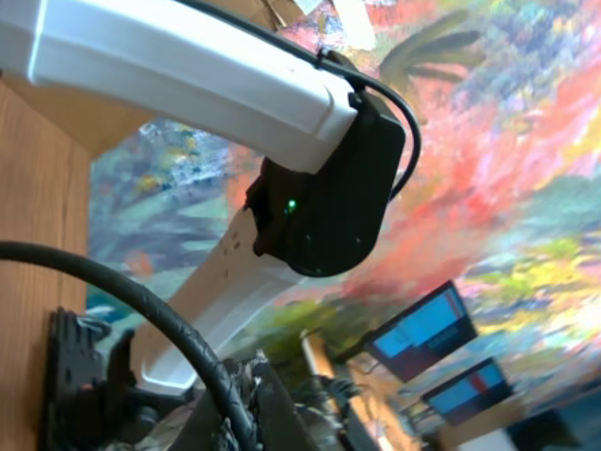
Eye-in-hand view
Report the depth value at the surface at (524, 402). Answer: 3.41 meters
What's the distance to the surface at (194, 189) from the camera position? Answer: 1.00 meters
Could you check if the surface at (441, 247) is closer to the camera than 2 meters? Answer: yes
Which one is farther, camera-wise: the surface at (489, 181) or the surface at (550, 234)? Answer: the surface at (550, 234)
